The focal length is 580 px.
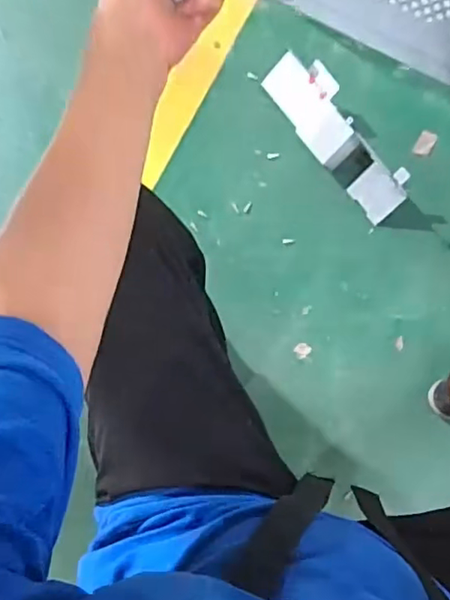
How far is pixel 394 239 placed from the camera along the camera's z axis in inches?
41.93

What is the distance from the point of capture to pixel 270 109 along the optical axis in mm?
1115

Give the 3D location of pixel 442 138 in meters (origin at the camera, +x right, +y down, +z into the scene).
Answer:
(0.387, -0.277, 1.092)

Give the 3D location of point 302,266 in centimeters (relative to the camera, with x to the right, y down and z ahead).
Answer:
(13.7, -5.3, 104.0)

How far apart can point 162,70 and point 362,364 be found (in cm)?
68.8

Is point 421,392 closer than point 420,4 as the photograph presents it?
No

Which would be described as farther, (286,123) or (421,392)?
(286,123)

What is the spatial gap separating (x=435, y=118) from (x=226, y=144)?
0.370 meters

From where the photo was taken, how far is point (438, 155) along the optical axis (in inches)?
43.37

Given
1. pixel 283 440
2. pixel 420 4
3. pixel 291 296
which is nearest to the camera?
pixel 420 4

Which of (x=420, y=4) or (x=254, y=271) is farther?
(x=254, y=271)

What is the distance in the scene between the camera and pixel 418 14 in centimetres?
40.9

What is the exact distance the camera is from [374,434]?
0.969 m

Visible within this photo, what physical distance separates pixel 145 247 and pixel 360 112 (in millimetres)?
693

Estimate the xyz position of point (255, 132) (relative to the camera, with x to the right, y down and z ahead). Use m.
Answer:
(0.057, -0.289, 1.118)

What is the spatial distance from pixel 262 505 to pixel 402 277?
27.36 inches

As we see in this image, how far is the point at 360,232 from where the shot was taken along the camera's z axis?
1.063 metres

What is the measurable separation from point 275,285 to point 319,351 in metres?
0.135

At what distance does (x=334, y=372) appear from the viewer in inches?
39.09

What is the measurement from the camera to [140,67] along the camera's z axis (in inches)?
15.88

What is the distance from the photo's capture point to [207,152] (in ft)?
3.723

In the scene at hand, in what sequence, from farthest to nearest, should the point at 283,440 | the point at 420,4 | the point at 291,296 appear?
1. the point at 291,296
2. the point at 283,440
3. the point at 420,4

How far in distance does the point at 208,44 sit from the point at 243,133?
186 millimetres
